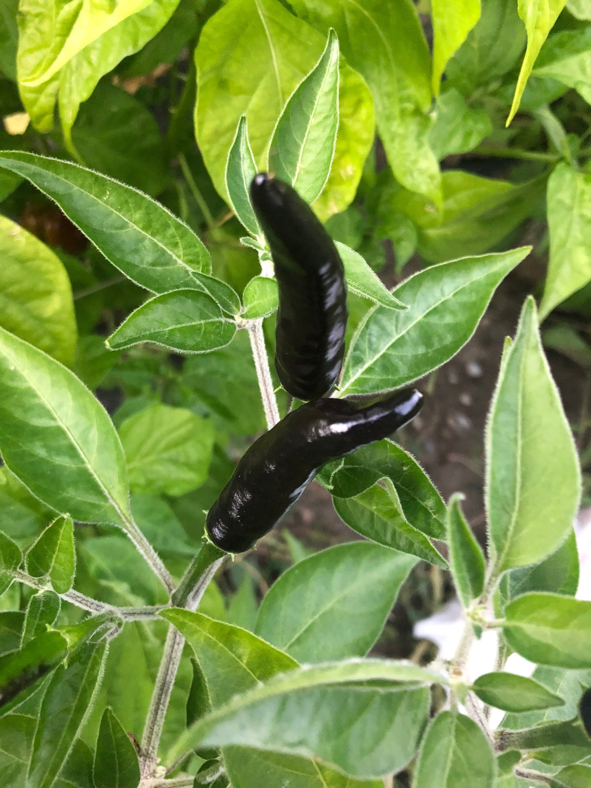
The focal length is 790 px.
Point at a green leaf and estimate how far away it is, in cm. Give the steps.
Location: (529, 457)
Endpoints: (526, 299), (526, 564)
Span in the image = 564 - 299 = 265 px
True span ~ 5.7 cm
Distance = focal length * true span / span in the image = 790 * 5.7 / 265 = 17.0 cm
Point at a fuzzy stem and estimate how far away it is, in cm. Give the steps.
Location: (263, 372)
Endpoints: (254, 320), (273, 426)
Span in the image = sqrt((273 - 254)**2 + (426 - 320)**2) = 108 px
True span ~ 3.1 cm
Distance = focal length * true span / span in the image = 790 * 3.1 / 108 = 22.7 cm
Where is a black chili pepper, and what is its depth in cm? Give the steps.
Location: (302, 291)
Endpoints: (280, 180), (321, 395)
Span in the image = sqrt((321 - 280)**2 + (395 - 180)**2) = 219 px
True span ~ 4.5 cm
Distance = focal length * true span / span in the image = 790 * 4.5 / 219 = 16.2 cm
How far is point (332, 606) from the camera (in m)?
0.295
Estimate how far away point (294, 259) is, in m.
0.157
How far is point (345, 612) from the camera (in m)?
0.292
